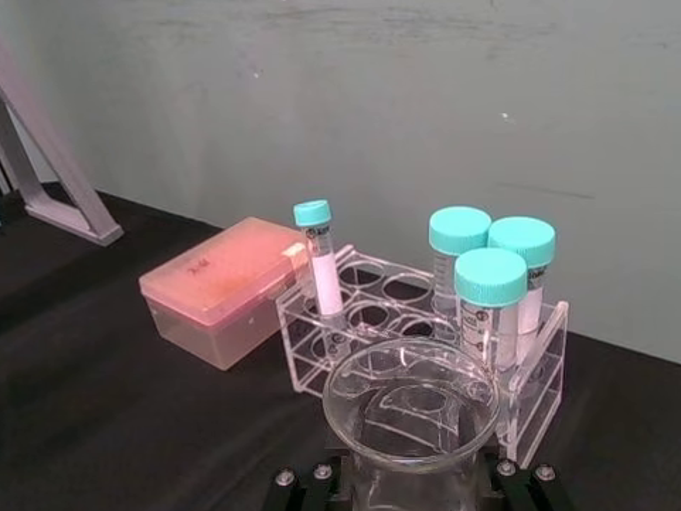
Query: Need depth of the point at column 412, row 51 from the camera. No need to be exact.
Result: 670 mm
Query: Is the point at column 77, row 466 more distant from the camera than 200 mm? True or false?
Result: true
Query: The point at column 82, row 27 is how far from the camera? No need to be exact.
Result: 1073 mm
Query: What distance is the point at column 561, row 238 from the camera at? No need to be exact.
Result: 671 mm
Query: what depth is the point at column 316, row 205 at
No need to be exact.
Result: 333 mm
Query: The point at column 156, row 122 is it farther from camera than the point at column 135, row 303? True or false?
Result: true
